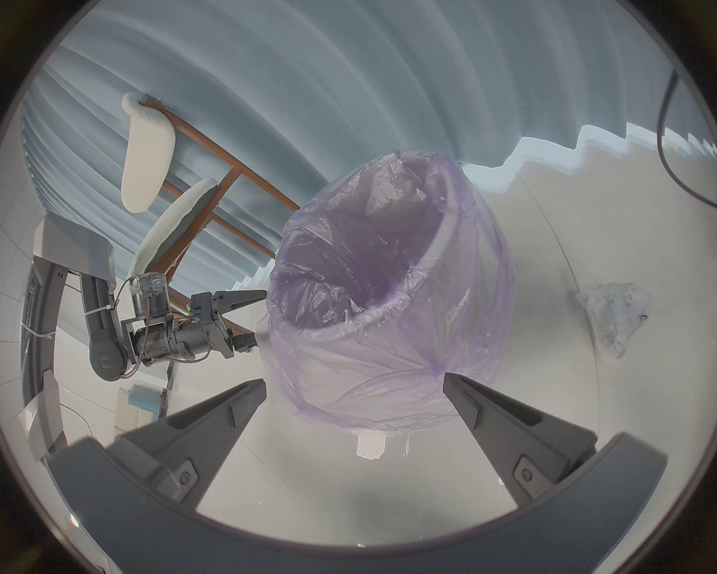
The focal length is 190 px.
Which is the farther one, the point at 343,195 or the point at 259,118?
the point at 259,118

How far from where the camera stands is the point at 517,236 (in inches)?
11.52

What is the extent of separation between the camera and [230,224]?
66.9cm

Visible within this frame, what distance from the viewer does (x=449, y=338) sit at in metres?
0.114

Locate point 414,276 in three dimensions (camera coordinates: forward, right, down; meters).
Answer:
(0.102, 0.030, -0.006)

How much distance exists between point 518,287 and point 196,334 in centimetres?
51.3

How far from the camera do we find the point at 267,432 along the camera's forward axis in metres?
0.437

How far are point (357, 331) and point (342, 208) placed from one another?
162 millimetres

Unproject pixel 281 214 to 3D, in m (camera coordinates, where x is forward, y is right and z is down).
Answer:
(0.655, -0.283, -0.264)

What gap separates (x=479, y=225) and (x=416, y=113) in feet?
1.258

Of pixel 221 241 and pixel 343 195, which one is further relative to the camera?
pixel 221 241

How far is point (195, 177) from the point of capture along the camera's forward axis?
486 millimetres

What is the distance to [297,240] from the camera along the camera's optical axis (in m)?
0.235

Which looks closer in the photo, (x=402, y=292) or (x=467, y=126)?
(x=402, y=292)

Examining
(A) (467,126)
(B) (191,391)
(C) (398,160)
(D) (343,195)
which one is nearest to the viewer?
(C) (398,160)

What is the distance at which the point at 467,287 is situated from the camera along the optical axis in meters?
0.105

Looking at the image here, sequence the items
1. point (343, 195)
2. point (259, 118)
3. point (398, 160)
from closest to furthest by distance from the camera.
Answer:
point (398, 160)
point (343, 195)
point (259, 118)

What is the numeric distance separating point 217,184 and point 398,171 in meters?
0.494

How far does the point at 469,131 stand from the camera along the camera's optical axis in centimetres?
30.6

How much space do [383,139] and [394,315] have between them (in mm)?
419

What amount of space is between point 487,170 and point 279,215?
2.219 feet

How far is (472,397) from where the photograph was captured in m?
0.065

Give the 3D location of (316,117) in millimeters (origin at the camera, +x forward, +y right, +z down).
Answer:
(349, -95, -386)
